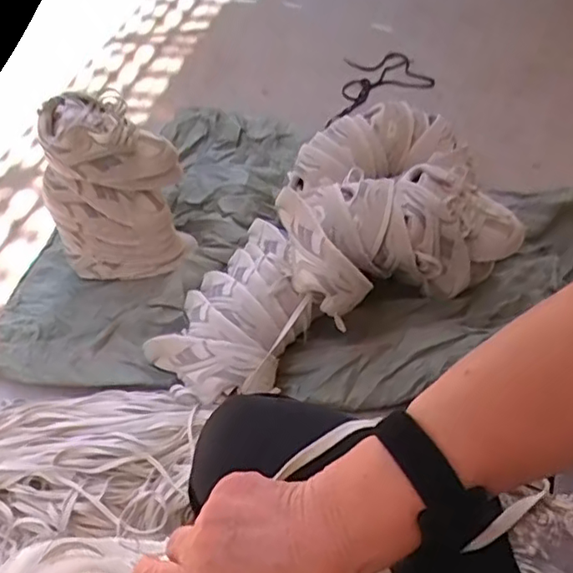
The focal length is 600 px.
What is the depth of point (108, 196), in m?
0.976
